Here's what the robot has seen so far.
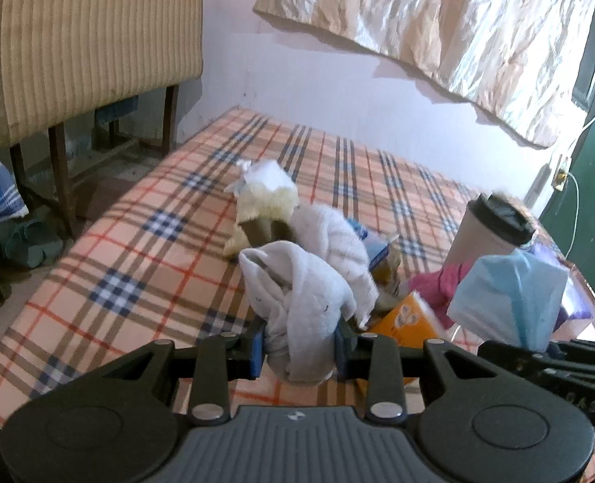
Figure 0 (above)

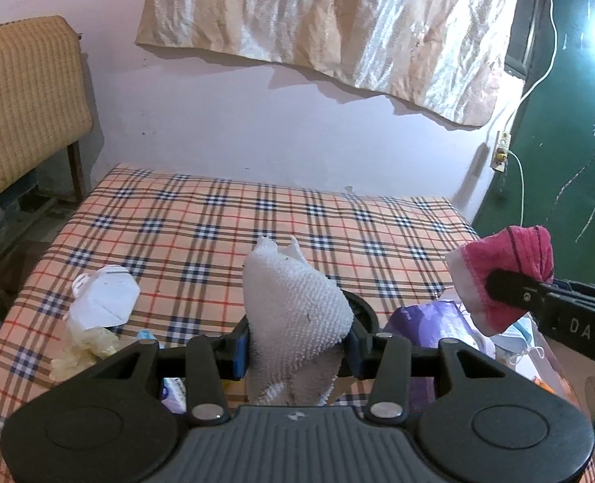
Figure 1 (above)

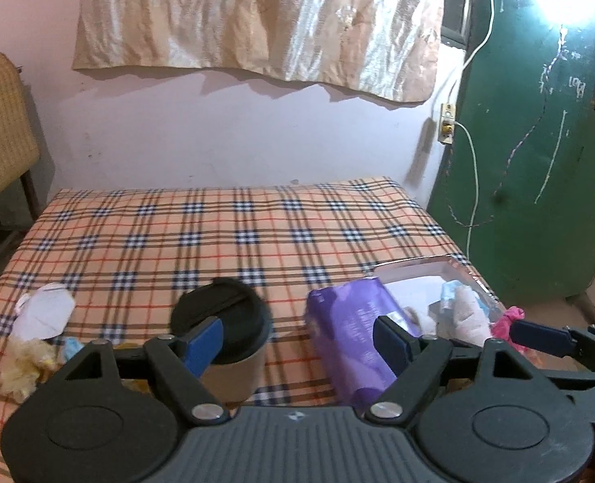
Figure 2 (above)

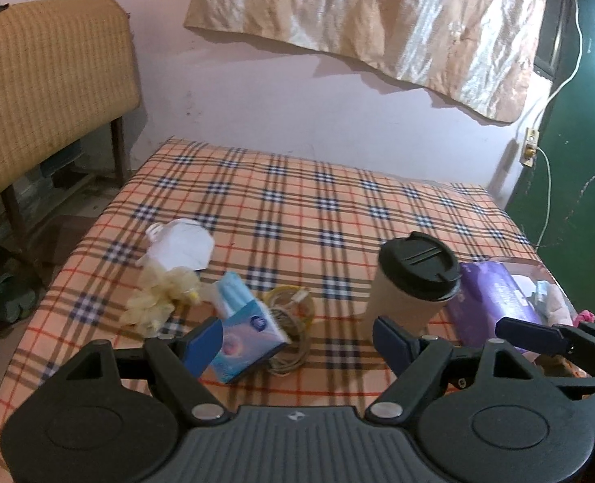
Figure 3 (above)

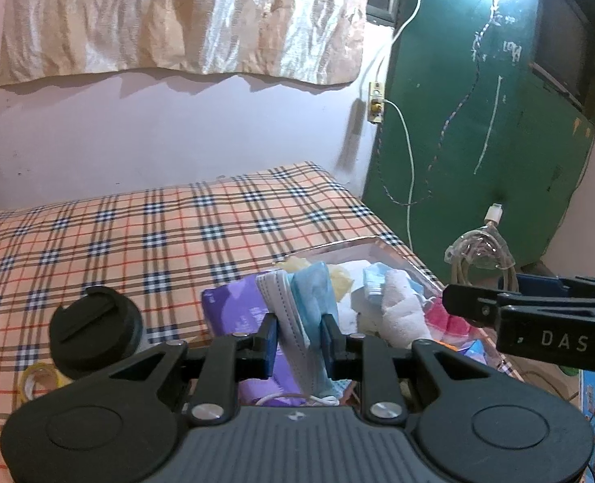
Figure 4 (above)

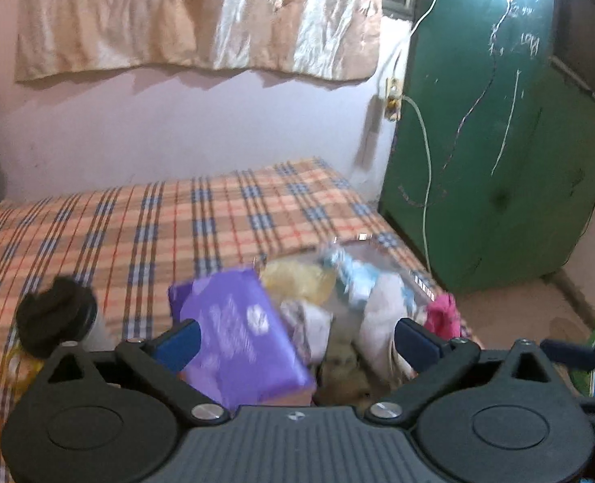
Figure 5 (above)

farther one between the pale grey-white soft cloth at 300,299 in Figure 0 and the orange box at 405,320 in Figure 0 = orange box
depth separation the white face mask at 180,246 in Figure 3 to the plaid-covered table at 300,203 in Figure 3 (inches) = 7.4
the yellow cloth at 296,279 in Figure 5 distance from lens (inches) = 13.5
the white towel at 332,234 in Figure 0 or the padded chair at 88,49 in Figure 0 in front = white towel
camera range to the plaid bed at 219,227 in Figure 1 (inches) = 19.8
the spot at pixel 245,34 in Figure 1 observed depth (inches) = 30.2
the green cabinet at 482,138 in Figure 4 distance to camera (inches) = 27.7
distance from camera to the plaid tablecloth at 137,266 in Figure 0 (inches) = 9.7
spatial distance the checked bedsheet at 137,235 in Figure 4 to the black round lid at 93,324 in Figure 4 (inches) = 11.9
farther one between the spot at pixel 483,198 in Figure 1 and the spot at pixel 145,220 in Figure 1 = spot at pixel 483,198 in Figure 1
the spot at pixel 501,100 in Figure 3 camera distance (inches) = 35.0
